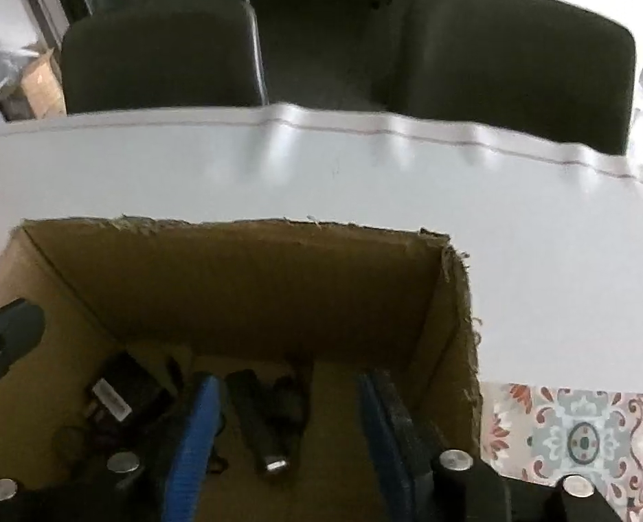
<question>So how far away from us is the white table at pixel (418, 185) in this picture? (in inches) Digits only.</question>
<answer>15.8</answer>
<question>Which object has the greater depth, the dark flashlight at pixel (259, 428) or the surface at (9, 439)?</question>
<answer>dark flashlight at pixel (259, 428)</answer>
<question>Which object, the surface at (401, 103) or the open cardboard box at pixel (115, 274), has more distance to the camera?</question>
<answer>surface at (401, 103)</answer>
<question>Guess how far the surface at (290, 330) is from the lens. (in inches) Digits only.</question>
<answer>9.9</answer>
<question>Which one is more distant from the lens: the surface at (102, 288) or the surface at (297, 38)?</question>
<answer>surface at (297, 38)</answer>
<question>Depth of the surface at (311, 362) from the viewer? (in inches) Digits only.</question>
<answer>11.2</answer>
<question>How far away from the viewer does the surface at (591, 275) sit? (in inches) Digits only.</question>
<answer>13.0</answer>
